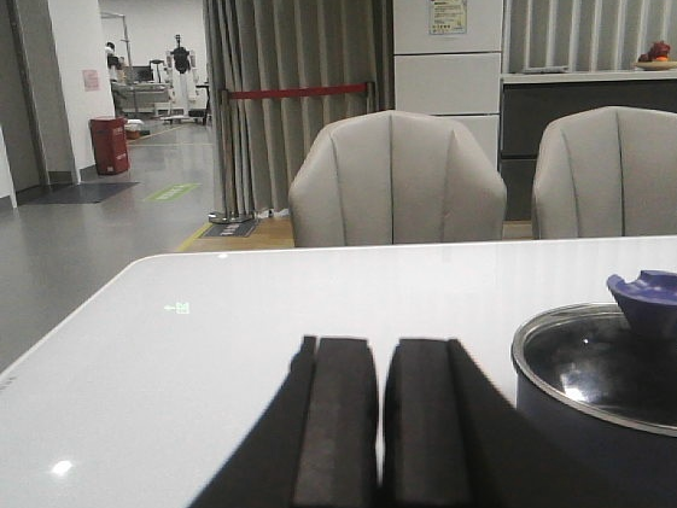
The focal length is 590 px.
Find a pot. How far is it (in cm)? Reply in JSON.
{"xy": [673, 422], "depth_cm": 31.1}
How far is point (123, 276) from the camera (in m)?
0.82
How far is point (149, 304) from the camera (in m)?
0.73
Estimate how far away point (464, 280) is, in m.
0.78
